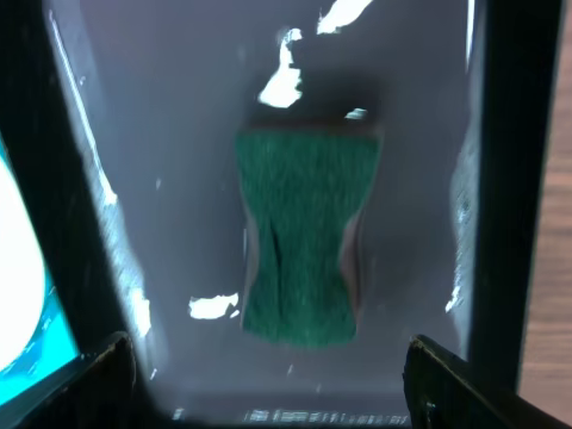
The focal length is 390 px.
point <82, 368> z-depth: 7.1 cm
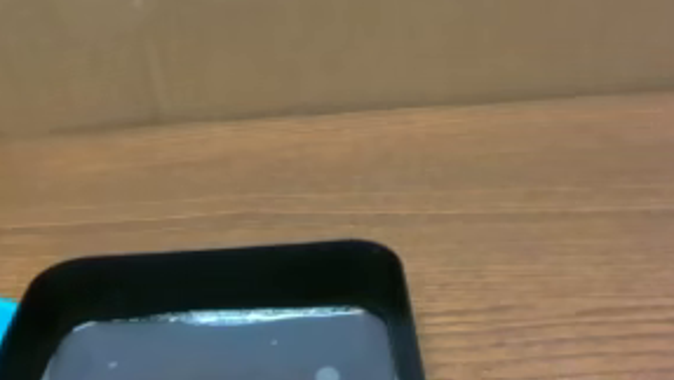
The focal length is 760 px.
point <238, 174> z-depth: 55.8 cm
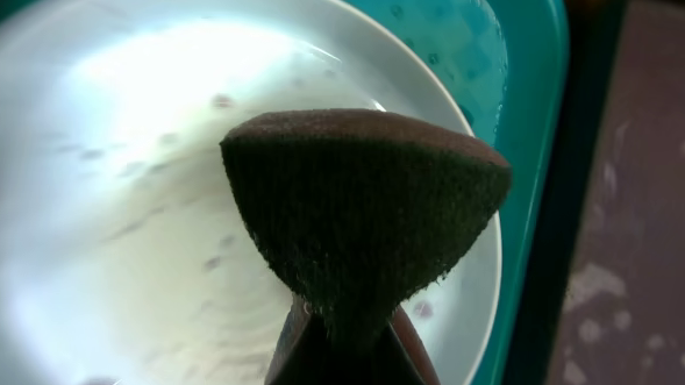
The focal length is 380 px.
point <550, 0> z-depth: 13.2 cm
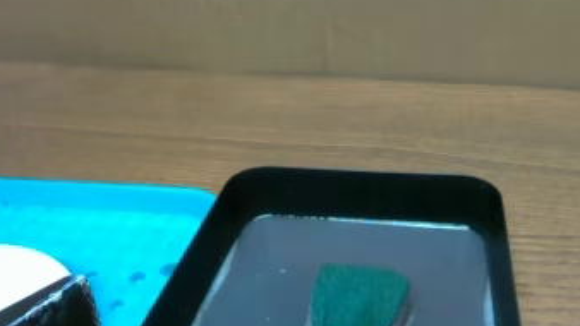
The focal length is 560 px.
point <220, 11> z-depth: 64.2 cm
